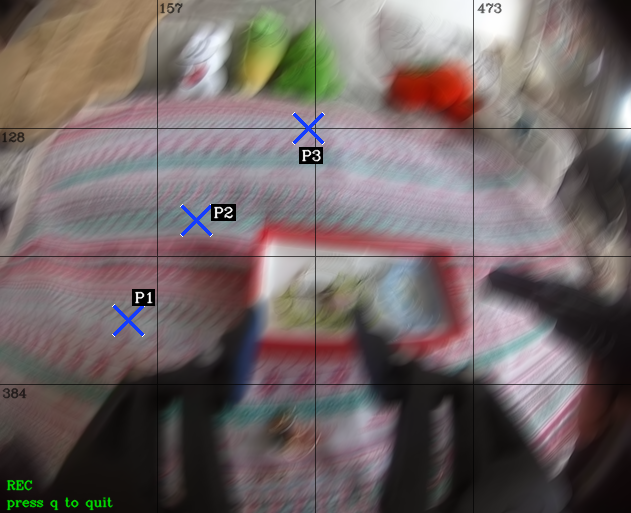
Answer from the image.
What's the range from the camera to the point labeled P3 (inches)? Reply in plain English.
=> Around 13.9 inches.
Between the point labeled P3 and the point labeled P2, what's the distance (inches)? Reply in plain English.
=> ~9.3 inches
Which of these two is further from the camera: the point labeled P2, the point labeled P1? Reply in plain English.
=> The more distant is the point labeled P2.
